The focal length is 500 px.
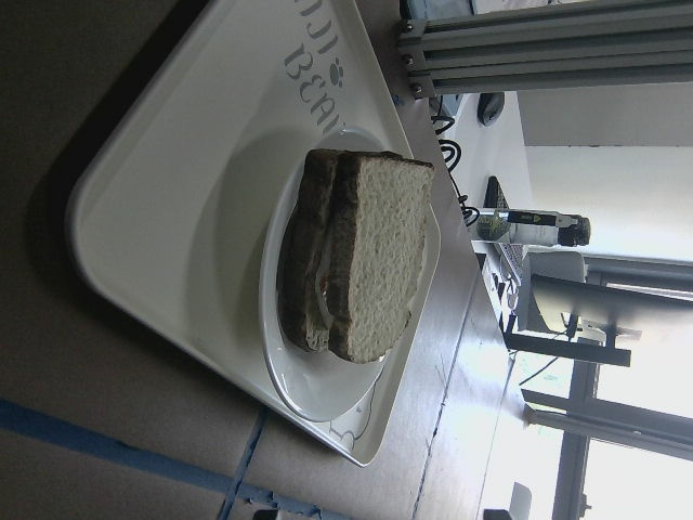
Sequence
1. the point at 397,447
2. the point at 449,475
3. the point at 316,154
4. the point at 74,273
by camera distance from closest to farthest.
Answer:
1. the point at 74,273
2. the point at 316,154
3. the point at 397,447
4. the point at 449,475

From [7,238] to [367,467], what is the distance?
41.2 centimetres

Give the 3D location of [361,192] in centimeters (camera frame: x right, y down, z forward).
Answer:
(0.9, -4.3, 30.6)

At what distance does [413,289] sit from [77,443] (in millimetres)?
251

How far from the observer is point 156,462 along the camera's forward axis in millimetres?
267

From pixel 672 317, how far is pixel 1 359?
116.5cm

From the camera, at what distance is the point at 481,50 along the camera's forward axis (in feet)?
1.432

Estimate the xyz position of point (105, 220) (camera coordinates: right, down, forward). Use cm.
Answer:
(-10.8, -1.9, 22.6)

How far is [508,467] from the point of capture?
1.239 metres

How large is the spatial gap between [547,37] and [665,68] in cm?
9.3

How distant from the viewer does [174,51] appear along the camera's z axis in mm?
247

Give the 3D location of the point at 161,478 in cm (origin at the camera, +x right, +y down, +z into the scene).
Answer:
(-10.0, 11.6, 27.1)

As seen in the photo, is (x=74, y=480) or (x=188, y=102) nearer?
(x=74, y=480)

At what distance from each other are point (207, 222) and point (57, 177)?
88 mm

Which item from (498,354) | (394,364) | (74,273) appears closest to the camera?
(74,273)

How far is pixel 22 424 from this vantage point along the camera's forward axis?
0.204 m

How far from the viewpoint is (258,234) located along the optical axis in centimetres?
32.1

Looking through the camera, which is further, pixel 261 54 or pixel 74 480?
pixel 261 54

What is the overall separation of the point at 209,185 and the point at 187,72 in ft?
0.195

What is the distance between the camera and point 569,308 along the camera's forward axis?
1.184 metres

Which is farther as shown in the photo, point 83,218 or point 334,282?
point 334,282

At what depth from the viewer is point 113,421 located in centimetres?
24.1

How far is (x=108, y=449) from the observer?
240 mm
